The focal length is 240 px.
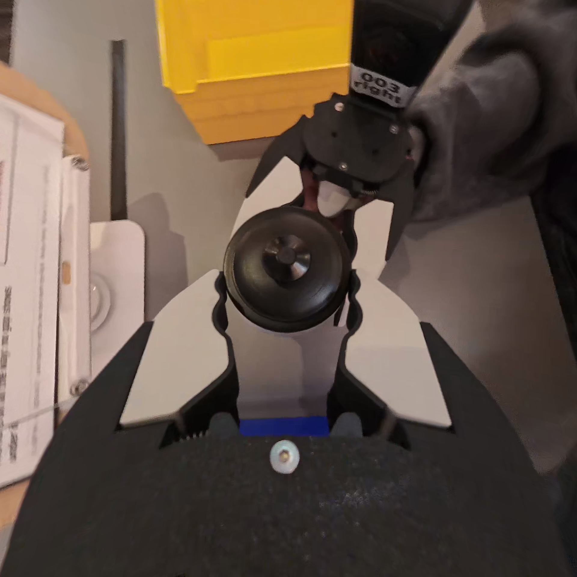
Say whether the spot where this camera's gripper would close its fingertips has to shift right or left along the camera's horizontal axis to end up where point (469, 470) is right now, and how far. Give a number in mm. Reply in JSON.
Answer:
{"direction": "right", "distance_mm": 39}

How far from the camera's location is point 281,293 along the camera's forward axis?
0.361 feet

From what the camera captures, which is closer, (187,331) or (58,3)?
(187,331)

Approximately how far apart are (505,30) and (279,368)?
50.0 centimetres

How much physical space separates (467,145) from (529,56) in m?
0.113

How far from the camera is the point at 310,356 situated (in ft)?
1.038

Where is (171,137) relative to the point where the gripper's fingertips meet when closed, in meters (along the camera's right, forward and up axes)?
(-0.175, 0.222, 0.219)

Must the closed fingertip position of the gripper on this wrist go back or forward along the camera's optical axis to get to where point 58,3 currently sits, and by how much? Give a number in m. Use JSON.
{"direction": "forward", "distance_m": 0.259}

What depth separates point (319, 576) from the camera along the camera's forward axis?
36mm

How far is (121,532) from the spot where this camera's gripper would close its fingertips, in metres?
0.118

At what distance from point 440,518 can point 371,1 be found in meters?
0.160

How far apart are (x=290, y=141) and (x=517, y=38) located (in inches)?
13.46

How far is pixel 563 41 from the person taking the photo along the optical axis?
0.258 metres

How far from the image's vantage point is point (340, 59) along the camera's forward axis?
38.1 centimetres

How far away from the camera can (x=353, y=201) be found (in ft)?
0.646

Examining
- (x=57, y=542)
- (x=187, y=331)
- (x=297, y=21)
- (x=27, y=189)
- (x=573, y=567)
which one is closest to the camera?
(x=57, y=542)

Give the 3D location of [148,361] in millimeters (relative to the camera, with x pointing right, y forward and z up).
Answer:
(-42, 73, -22)

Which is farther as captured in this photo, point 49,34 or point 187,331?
point 49,34

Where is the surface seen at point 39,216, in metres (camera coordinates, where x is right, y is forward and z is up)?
(-0.201, 0.195, 0.058)

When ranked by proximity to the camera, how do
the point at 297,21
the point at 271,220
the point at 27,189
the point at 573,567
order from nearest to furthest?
the point at 271,220
the point at 27,189
the point at 573,567
the point at 297,21

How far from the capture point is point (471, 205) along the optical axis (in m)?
0.345

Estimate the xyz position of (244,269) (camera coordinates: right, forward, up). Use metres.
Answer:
(-0.021, 0.114, 0.009)

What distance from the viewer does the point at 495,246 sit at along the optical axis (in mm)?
336

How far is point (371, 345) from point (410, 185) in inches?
5.42

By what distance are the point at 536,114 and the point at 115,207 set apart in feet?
1.819

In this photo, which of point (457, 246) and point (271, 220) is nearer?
point (271, 220)

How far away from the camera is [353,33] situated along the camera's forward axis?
0.113 meters
